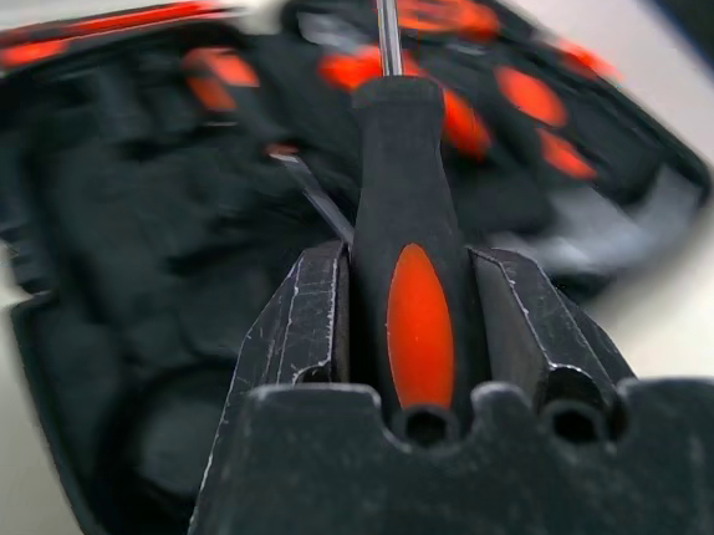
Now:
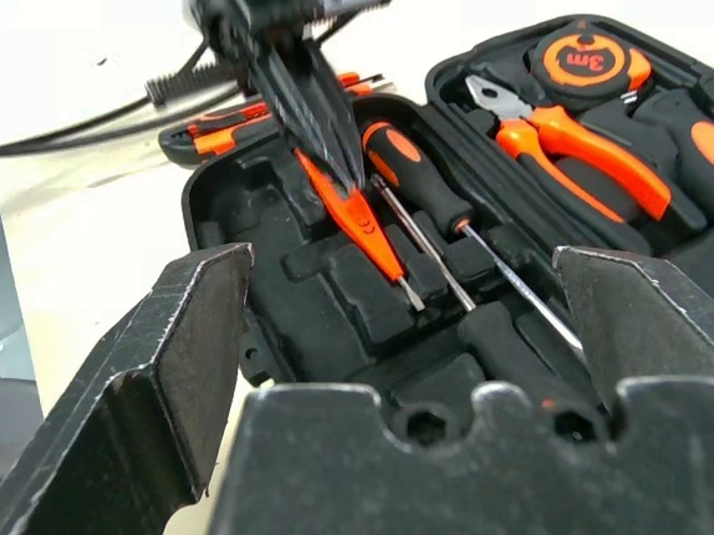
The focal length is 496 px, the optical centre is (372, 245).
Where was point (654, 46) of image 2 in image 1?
[497, 2]
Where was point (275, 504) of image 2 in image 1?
on the gripper
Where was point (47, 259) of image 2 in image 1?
out of view
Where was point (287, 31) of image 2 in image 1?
out of view
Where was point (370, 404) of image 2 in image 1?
on the gripper
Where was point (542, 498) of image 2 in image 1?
on the gripper
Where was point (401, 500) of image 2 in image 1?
on the gripper
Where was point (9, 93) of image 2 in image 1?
out of view
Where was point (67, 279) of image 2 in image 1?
out of view
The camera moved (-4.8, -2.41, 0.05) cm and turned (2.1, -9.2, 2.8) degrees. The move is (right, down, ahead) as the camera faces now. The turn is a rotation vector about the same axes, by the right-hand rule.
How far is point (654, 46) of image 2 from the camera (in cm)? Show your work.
In image 1: (497, 2)
Lens distortion: small
With the camera's turn undone = (497, 2) rotated by (-2.1, 9.2, -2.8) degrees = (571, 4)
Parallax in x = 571 - 654 = -83 px
Pixels from centre = 571 - 372 = 199 px
Depth = (focal length * move right - pixels from centre * move ahead) / parallax = (496 * (-4.8) - 199 * 0.05) / (-83) = (-2380.8 - 9.95) / (-83) = -2390.75 / (-83) = 28.8 cm
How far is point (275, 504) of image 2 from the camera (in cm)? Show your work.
In image 1: it moves with the camera, so can't triangulate
Depth by eye ≈ 4.0 cm
